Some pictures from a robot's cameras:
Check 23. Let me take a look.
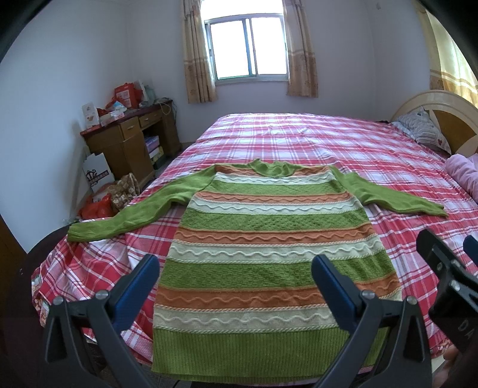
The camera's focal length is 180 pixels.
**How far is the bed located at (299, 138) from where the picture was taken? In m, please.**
0.772

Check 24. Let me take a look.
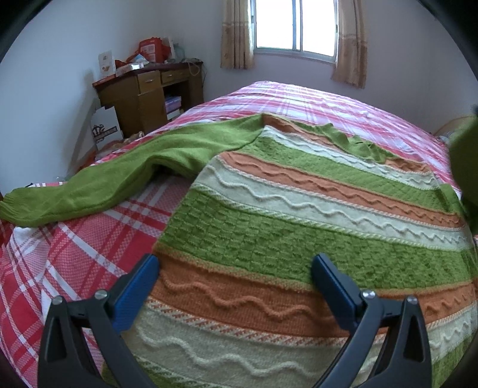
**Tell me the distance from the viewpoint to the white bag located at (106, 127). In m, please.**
1.172

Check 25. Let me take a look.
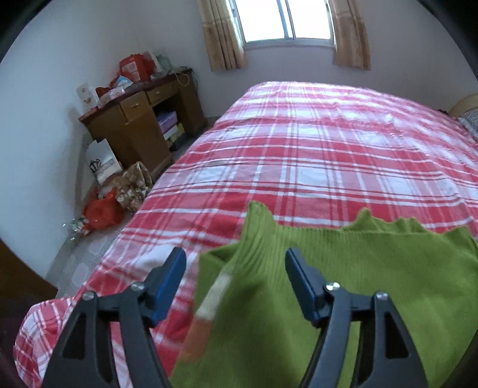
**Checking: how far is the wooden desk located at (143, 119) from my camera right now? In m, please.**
1.144

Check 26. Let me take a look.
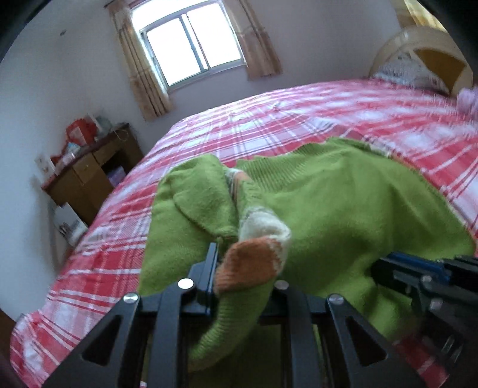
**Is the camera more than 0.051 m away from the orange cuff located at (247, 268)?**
yep

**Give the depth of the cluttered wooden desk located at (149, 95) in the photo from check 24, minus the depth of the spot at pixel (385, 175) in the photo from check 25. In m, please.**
0.919

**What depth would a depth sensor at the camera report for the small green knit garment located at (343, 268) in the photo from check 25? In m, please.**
0.140

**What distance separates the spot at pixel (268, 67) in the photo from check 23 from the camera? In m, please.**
1.765

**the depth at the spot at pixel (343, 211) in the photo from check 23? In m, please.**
0.341

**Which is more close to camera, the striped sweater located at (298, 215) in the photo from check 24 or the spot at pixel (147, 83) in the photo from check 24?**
striped sweater located at (298, 215) in the photo from check 24

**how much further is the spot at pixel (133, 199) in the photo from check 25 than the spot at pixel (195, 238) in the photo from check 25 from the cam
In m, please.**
0.933

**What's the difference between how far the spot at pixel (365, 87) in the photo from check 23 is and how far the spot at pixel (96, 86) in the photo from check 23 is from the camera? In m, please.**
0.241

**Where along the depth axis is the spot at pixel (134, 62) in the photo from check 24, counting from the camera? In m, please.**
1.084

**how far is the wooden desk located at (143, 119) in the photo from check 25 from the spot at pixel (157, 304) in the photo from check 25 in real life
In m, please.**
1.422

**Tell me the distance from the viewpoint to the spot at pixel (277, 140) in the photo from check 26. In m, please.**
0.340

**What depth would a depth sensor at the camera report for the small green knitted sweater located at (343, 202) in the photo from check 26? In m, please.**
0.139

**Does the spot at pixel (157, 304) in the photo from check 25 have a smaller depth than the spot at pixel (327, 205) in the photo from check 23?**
yep

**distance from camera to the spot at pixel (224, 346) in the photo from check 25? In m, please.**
0.109

